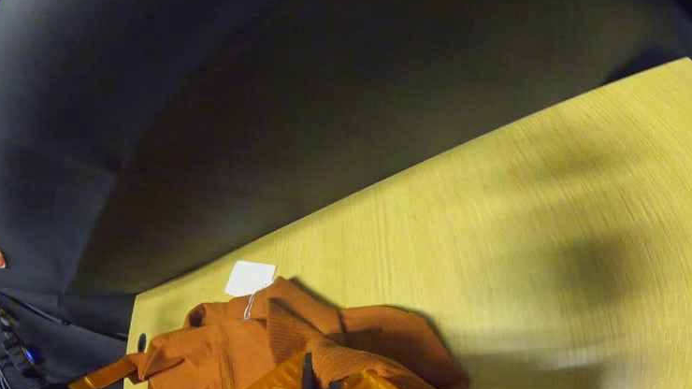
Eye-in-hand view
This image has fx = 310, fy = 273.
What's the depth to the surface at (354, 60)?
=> That's 14.7 centimetres.
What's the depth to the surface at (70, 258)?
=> That's 26.1 centimetres.
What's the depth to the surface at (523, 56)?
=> That's 15.2 centimetres.
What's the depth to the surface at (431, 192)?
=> That's 24.1 centimetres.
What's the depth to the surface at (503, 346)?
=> That's 13.9 centimetres.
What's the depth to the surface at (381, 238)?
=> That's 24.6 centimetres.
